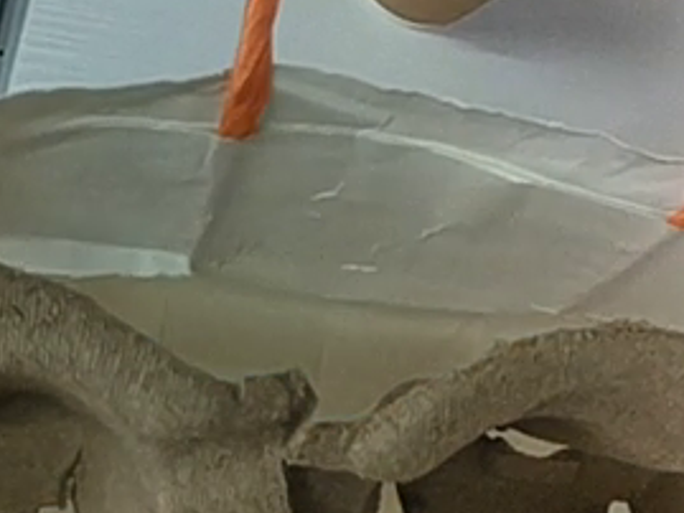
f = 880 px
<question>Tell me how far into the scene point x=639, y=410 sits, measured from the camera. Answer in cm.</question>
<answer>9.9 cm</answer>
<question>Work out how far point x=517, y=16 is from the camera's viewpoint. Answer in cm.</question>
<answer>41.6 cm</answer>
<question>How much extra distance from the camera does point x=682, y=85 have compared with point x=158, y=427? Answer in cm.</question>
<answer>35.0 cm</answer>
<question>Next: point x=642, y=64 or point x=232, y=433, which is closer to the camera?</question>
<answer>point x=232, y=433</answer>
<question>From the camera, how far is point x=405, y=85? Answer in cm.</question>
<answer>40.0 cm</answer>
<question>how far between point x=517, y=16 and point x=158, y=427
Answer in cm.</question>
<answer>37.4 cm</answer>
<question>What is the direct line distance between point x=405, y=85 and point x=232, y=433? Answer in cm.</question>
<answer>33.2 cm</answer>
